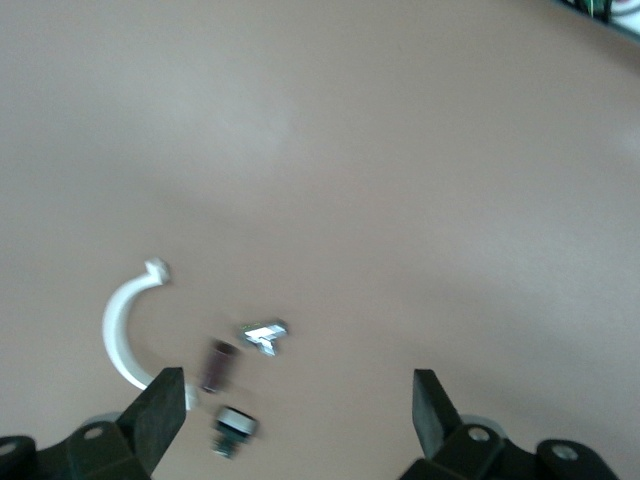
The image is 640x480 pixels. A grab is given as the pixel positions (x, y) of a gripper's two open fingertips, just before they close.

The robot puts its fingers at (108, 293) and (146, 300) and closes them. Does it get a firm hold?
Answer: Yes

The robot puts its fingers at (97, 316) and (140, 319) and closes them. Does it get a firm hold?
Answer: Yes

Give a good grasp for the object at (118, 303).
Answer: [[105, 309], [132, 316]]

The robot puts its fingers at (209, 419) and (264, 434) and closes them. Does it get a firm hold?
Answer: Yes

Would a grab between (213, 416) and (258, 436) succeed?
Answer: Yes

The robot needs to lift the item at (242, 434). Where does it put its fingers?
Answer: [[210, 423], [263, 434]]

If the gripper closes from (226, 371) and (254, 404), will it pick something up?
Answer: No

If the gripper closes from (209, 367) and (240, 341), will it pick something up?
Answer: No

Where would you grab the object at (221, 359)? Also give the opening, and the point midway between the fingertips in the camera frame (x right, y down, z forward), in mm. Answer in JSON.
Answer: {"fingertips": [[205, 358], [236, 372]], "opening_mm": 47, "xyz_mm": [-136, 161, 513]}

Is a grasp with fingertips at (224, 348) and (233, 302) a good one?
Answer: No

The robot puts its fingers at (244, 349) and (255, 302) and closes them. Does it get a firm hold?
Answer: No

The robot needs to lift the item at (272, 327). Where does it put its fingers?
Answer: [[260, 316], [272, 360]]

